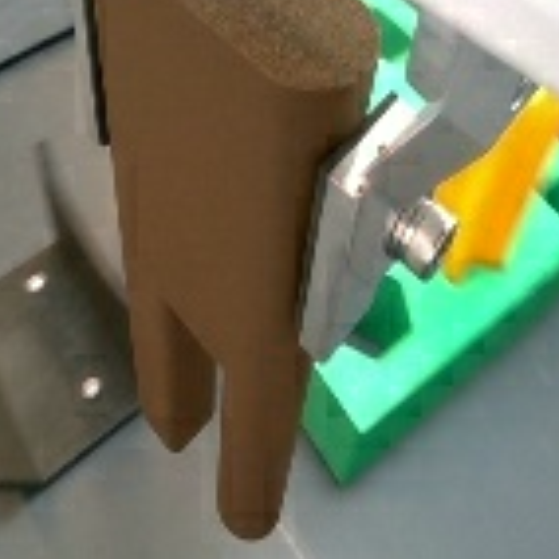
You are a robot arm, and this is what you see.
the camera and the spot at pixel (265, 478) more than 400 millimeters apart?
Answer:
nope
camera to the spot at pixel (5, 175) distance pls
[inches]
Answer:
17.8 inches
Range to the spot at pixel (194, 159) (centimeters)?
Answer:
12.6 centimeters
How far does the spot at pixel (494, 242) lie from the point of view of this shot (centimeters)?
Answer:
37.4 centimeters
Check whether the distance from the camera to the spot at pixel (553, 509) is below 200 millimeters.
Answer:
nope
